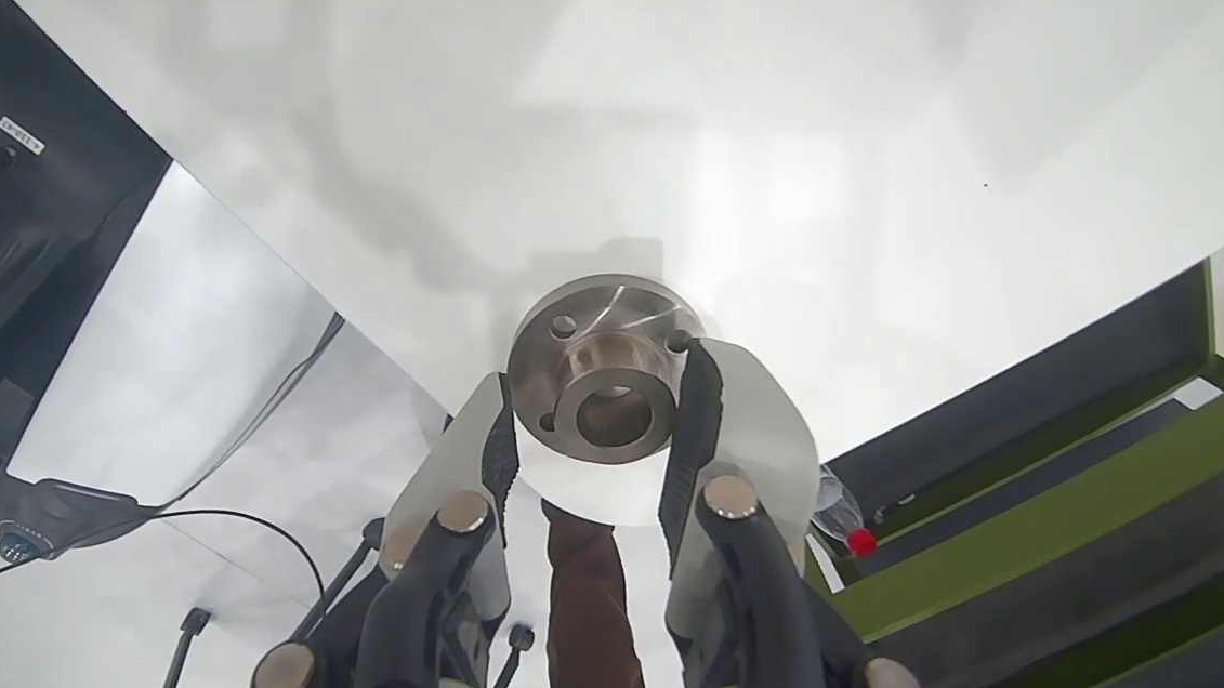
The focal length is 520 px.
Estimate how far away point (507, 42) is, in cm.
10.2
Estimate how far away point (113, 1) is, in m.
0.095
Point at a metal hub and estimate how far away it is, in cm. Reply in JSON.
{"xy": [600, 322], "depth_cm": 12.5}
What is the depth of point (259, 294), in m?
0.442
